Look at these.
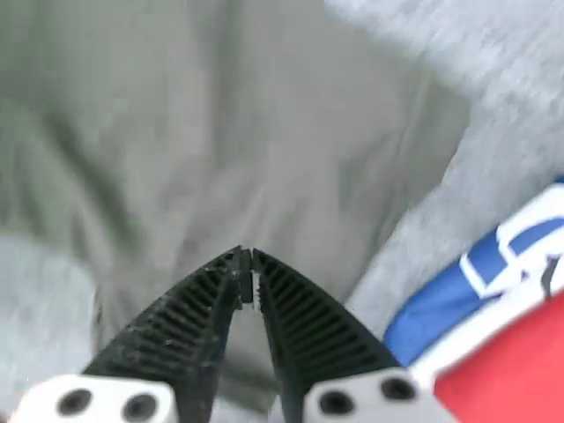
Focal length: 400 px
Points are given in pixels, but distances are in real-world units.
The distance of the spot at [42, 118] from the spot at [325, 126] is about 0.140 m.
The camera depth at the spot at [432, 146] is 0.204 m.
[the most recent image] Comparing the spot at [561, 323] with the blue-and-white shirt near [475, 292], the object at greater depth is the blue-and-white shirt near [475, 292].
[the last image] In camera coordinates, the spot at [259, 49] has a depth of 0.187 m.
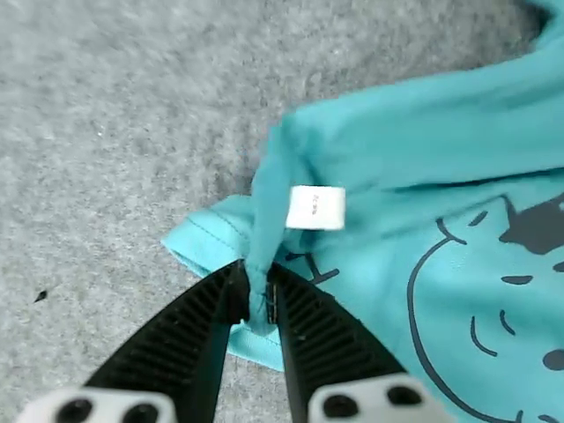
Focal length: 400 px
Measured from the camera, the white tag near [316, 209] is 0.138 m away.
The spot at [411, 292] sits 0.159 m from the camera.
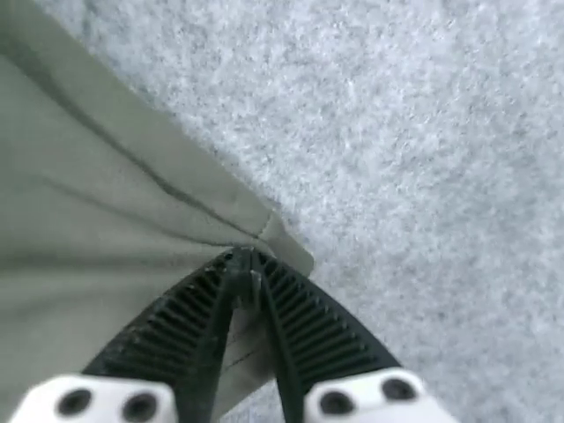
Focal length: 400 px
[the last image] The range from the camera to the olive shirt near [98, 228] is 0.133 m.
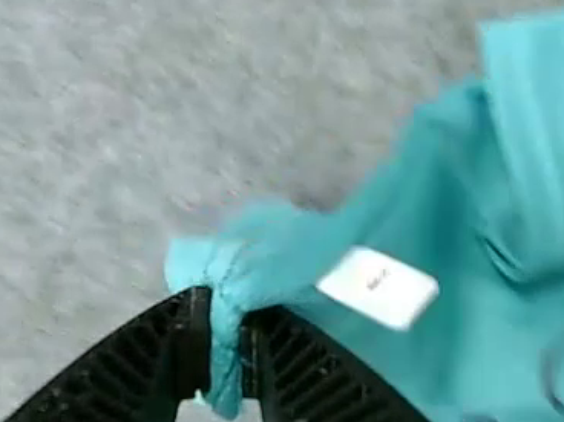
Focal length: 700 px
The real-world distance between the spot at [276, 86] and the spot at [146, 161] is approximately 0.048 m.
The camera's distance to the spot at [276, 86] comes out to 0.218 m.
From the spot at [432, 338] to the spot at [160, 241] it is 0.088 m.
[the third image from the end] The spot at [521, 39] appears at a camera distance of 0.145 m.
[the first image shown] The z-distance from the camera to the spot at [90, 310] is 0.238 m.
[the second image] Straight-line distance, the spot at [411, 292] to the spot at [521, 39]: 0.102 m.
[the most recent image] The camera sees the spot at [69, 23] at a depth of 0.231 m.
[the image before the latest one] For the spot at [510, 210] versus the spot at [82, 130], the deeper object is the spot at [510, 210].
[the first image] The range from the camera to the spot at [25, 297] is 0.234 m.
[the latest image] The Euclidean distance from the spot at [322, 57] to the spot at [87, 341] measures 0.116 m.
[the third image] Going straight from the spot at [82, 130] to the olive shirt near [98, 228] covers 0.032 m.
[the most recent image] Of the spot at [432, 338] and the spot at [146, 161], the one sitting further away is the spot at [146, 161].
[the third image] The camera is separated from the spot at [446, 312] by 0.165 m.
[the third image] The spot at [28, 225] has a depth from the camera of 0.130 m.
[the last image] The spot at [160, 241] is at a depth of 0.218 m.
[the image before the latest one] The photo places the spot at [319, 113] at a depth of 0.135 m.
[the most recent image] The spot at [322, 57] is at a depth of 0.218 m.
